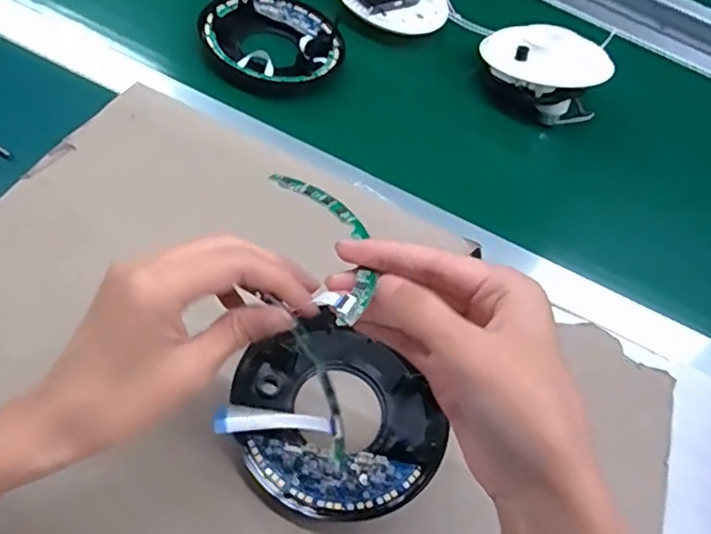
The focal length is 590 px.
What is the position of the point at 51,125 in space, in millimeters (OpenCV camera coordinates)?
(-221, -103, 433)

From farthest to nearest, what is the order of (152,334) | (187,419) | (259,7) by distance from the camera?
(259,7) → (187,419) → (152,334)

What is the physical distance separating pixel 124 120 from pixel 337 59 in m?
0.201

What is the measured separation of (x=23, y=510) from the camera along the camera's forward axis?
0.299 m

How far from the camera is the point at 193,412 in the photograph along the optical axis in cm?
34.6

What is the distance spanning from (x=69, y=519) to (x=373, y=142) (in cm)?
49.9

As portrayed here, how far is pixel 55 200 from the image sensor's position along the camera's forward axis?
1.331 ft

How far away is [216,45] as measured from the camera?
517 millimetres

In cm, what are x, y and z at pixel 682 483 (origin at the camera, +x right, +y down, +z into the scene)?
(21.8, 14.5, 39.5)

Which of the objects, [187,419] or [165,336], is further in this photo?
[187,419]

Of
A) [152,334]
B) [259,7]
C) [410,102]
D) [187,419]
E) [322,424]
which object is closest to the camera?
[152,334]

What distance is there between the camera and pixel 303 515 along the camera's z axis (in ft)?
1.054

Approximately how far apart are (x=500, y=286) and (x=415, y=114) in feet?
1.576

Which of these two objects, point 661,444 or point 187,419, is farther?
point 661,444

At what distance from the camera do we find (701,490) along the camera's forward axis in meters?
0.393

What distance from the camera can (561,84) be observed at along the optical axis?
0.544m

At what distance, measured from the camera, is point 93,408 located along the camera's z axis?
0.230 m

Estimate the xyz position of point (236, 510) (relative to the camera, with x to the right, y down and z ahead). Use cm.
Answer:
(-6.5, 13.4, 32.6)

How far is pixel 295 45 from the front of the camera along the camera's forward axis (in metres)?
0.547

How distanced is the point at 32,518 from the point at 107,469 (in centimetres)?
4.0

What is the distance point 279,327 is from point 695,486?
316mm

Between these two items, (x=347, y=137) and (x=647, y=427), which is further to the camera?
(x=347, y=137)

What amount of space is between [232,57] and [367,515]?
400 millimetres
